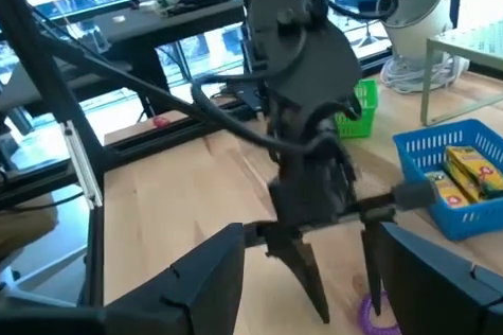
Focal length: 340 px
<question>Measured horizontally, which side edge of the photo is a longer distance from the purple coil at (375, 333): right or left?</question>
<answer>Left.</answer>
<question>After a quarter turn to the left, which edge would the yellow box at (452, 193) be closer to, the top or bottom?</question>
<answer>Top.</answer>
